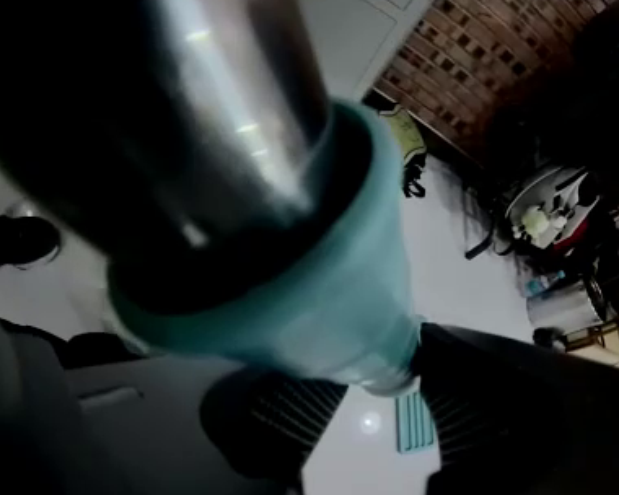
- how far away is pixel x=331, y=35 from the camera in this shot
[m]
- 0.481 metres
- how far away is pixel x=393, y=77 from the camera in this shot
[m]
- 0.800 metres
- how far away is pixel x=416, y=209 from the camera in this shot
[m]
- 0.812 metres
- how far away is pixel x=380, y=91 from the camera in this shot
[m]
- 0.874 metres
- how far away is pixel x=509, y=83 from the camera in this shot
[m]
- 0.590 metres
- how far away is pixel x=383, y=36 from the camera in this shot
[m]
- 0.432 metres
